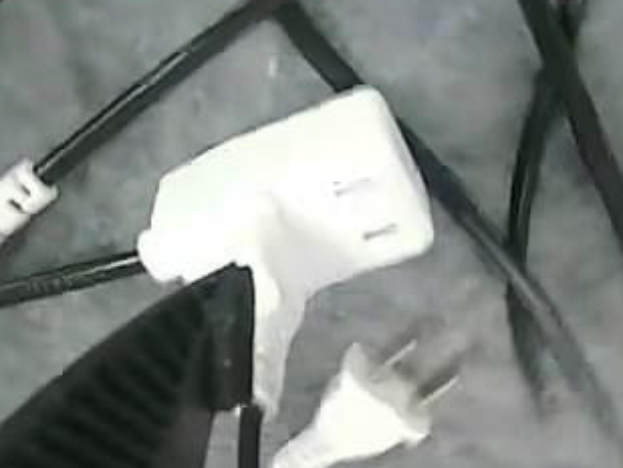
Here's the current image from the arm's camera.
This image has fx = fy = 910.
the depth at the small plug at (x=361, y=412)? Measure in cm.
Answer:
20.5
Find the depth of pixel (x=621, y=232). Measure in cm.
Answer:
18.8
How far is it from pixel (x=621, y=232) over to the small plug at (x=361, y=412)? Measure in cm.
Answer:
6.8
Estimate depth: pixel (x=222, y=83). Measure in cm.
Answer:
17.8
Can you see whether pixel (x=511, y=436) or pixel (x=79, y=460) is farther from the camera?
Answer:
pixel (x=511, y=436)
